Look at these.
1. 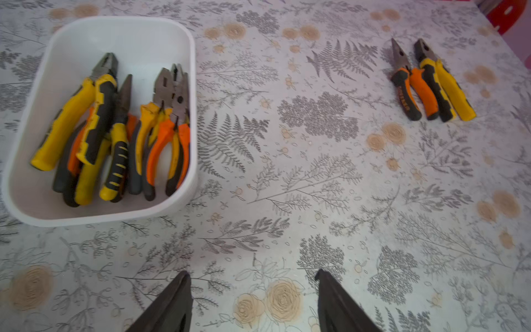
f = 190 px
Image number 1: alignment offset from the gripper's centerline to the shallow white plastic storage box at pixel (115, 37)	0.196 m left, 0.127 m up.
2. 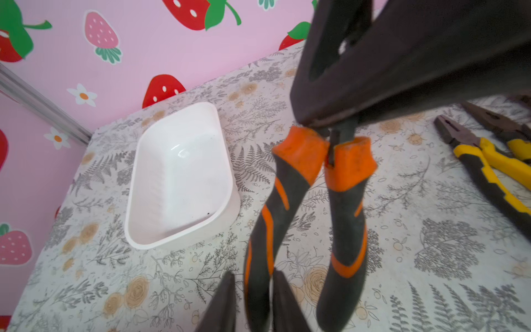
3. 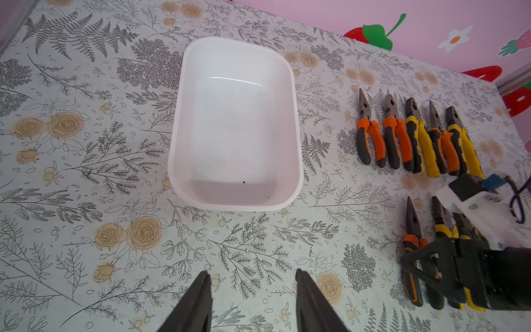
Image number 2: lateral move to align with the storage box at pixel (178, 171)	0.155 m left.
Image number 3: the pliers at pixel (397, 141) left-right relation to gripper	Right.
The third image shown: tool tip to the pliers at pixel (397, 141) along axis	0.293 m.
